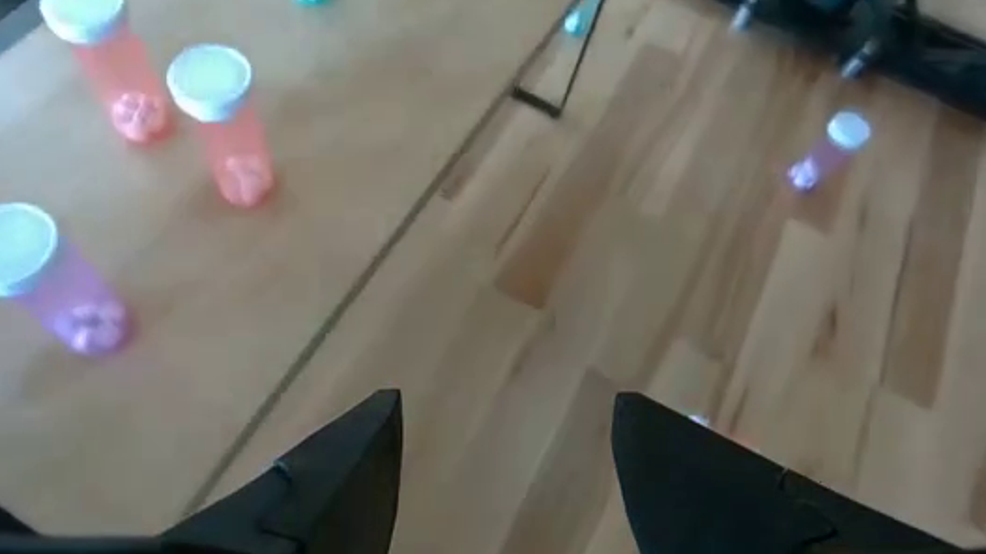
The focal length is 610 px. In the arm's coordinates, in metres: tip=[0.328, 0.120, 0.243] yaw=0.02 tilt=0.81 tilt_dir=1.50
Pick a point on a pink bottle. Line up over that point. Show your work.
Pink bottle: at (83, 10)
Where the gripper would land: (442, 550)
Offset right in the image: about -0.136 m
Offset up in the image: about 0.153 m
Image right, in the arm's axes = (cos(yaw), sin(yaw)) = (cos(0.02), sin(0.02)) = (1.000, 0.020)
Image up, in the arm's axes = (-sin(yaw), cos(yaw)) = (-0.020, 1.000)
Move = offset right * image right + offset up * image up = -0.136 * (1.000, 0.020) + 0.153 * (-0.020, 1.000) = (-0.139, 0.150) m
New position = tip + move = (0.328, 0.120) + (-0.139, 0.150) = (0.189, 0.270) m
Distance to move = sqrt((-0.139)^2 + 0.150^2) = 0.205 m
Lined up already (within 0.02 m)? 0.205 >= 0.02, so no
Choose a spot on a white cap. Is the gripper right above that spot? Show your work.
White cap: at (208, 75)
Where the gripper would land: (442, 550)
Offset right in the image: about -0.089 m
Offset up in the image: about 0.127 m
Image right, in the arm's axes = (cos(yaw), sin(yaw)) = (cos(0.02), sin(0.02)) = (1.000, 0.020)
Image up, in the arm's axes = (-sin(yaw), cos(yaw)) = (-0.020, 1.000)
Move = offset right * image right + offset up * image up = -0.089 * (1.000, 0.020) + 0.127 * (-0.020, 1.000) = (-0.092, 0.125) m
New position = tip + move = (0.328, 0.120) + (-0.092, 0.125) = (0.236, 0.245) m
Distance to move = sqrt((-0.092)^2 + 0.125^2) = 0.155 m
Lined up (within 0.02 m)? 0.155 >= 0.02, so no
